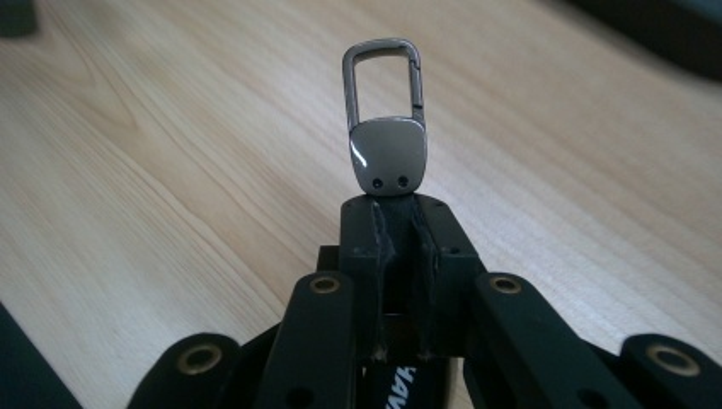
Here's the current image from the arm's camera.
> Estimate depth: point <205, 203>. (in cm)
~18.0 centimetres
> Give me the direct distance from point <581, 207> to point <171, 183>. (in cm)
~19.7 centimetres
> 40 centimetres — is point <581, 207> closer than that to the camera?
yep
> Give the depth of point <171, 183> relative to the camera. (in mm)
~183 millimetres
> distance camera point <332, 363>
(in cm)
~5.2 centimetres
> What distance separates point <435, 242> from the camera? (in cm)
~7.7 centimetres
